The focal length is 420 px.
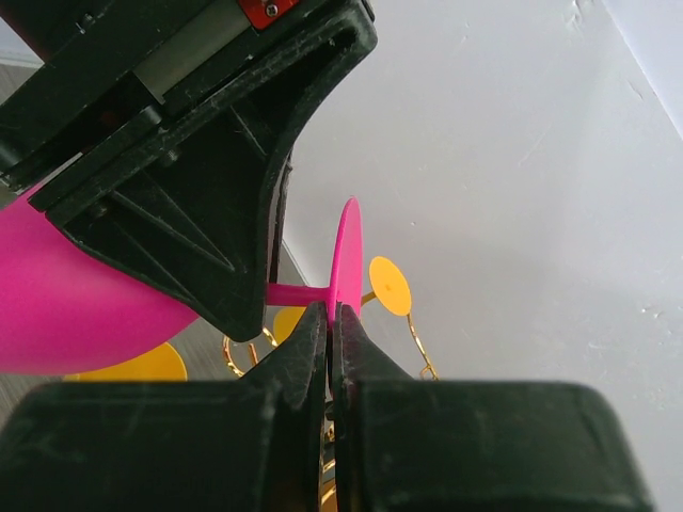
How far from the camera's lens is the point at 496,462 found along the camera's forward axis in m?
0.030

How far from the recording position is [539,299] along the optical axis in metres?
0.617

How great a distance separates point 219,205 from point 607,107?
1.889 ft

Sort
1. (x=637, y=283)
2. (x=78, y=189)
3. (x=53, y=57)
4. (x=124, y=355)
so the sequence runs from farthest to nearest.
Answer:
(x=637, y=283) → (x=124, y=355) → (x=78, y=189) → (x=53, y=57)

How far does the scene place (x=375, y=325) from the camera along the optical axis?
0.767 meters

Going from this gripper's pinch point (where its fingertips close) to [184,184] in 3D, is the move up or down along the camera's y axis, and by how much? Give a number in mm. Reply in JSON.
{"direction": "up", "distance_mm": 40}

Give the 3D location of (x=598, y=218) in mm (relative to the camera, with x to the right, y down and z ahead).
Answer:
(351, -57, 555)

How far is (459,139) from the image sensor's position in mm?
617

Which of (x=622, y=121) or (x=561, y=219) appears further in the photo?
(x=561, y=219)

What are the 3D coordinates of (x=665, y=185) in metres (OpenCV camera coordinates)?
(0.407, -0.094, 0.512)

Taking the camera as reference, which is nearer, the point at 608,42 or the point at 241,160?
the point at 241,160

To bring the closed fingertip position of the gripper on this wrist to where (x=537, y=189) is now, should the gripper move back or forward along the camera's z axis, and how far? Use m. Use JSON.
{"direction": "forward", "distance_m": 0.434}

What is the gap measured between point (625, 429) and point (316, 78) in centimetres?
71.8

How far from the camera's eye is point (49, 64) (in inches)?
3.26

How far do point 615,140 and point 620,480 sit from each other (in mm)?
622

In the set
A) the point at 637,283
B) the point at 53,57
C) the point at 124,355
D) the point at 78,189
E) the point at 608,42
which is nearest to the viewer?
the point at 53,57

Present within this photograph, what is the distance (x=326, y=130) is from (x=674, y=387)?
63.6cm

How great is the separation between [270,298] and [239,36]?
0.095 m

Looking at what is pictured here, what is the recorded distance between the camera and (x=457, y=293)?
26.63 inches

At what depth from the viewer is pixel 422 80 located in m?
0.622

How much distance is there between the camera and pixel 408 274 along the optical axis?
71.1 centimetres

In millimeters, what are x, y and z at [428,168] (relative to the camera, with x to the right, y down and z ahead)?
(144, -144, 650)

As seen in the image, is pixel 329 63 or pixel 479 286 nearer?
pixel 329 63

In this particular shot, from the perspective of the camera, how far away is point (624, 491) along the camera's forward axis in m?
0.029

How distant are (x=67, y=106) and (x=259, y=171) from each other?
0.152ft

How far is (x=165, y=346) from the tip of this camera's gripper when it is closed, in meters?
0.257

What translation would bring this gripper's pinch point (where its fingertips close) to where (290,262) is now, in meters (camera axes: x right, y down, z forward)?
(-0.082, -0.014, 0.638)
